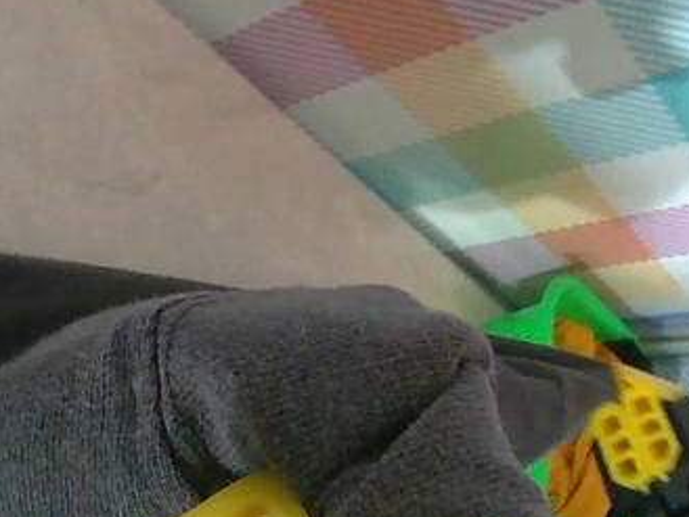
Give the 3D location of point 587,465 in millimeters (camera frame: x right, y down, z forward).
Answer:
(223, 190, 772)

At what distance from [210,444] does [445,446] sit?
29 millimetres

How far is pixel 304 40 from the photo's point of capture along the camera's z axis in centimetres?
59.3

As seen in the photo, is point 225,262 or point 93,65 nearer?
point 93,65

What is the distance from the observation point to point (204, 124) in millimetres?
580

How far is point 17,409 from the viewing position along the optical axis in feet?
0.39

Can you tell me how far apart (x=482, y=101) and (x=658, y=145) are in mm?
142

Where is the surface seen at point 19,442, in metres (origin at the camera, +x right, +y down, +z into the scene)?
(-0.046, 0.026, 0.115)

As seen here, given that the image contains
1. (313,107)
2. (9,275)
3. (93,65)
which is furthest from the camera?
(313,107)

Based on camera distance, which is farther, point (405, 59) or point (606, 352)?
point (606, 352)

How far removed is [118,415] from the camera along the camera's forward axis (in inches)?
4.14

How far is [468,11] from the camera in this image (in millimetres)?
542

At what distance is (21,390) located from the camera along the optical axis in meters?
0.12

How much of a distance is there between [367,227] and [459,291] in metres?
0.16

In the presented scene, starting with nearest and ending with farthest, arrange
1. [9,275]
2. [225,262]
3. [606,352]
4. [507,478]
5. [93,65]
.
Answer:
1. [507,478]
2. [9,275]
3. [93,65]
4. [225,262]
5. [606,352]

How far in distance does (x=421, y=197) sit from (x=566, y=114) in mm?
179

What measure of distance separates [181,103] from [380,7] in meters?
0.15

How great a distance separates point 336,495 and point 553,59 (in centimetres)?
53.3

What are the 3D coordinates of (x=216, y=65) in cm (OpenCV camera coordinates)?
(-9.4, -14.2, 59.8)

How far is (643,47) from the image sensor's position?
54.5cm

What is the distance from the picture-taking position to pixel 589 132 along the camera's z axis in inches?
25.08

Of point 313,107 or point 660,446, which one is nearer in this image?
point 660,446

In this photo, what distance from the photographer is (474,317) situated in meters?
0.84
